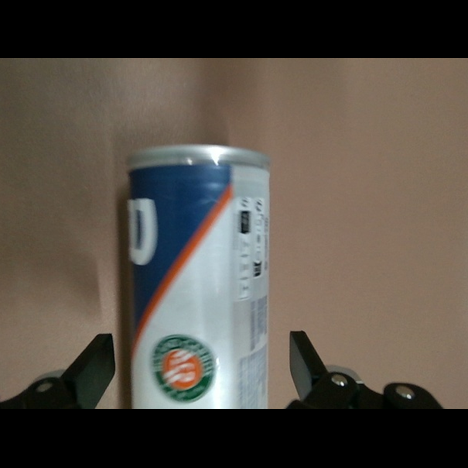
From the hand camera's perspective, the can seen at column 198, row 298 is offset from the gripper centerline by 0.033 meters up.
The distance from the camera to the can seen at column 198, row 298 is 0.131 meters.
